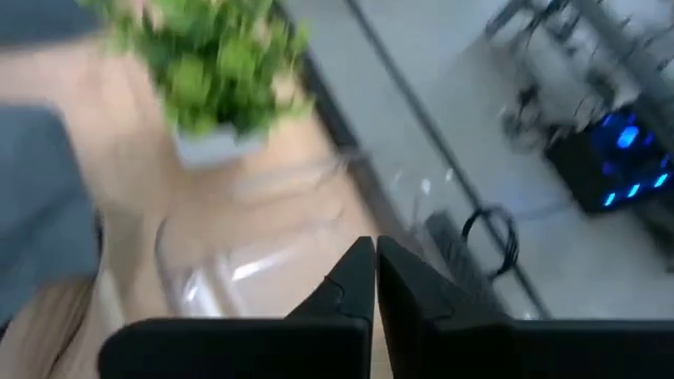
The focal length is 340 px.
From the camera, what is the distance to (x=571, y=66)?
2.307m

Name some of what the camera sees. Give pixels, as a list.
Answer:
- clear container (264,253)

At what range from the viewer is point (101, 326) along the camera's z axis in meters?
0.223

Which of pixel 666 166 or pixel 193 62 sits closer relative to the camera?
pixel 193 62

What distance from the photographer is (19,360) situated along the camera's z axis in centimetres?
19.1

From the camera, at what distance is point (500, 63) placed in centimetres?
235.1

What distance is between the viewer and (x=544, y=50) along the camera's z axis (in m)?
2.418

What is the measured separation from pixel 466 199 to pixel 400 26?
114.7cm

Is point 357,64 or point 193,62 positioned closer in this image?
point 193,62

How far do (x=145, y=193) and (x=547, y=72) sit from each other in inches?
112.06

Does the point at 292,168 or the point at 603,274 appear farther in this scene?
the point at 603,274

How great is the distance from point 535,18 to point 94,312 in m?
2.956

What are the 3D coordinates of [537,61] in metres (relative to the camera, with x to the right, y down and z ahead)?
(1.458, -0.954, 2.462)

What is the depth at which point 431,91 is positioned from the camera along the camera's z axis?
6.265 ft

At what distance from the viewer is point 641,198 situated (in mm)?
1805

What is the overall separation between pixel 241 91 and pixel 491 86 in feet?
7.632

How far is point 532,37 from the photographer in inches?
96.99

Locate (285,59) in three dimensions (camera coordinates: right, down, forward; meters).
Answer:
(-0.032, -0.081, 0.207)
